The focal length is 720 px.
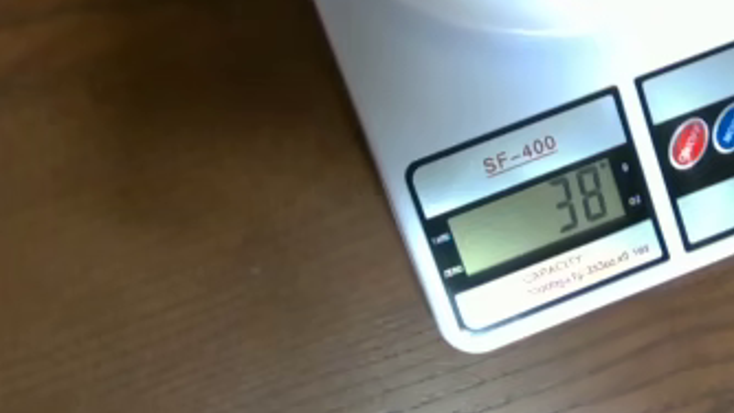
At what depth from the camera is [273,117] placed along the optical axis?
229mm

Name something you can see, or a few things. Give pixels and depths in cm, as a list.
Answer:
- scale (405,45): 20.6 cm

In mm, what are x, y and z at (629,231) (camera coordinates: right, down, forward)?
(79, 8, 213)

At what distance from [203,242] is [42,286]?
0.171 ft

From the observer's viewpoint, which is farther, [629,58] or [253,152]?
[253,152]

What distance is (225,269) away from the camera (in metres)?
0.23

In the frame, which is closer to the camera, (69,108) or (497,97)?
(497,97)

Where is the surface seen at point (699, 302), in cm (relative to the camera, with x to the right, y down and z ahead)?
(11.0, 3.2, 23.1)

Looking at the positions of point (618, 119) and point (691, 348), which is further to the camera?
point (691, 348)

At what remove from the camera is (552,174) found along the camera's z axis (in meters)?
0.21

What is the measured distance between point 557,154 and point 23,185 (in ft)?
0.54

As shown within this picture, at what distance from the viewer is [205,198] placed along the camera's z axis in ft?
0.75

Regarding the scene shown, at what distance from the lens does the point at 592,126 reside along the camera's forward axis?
209mm

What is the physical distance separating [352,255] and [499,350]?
5.7cm

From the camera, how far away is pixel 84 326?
22.6 cm

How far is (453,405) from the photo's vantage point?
0.748 ft

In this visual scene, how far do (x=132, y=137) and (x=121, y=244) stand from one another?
34 mm

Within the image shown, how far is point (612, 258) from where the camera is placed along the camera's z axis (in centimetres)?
21.4
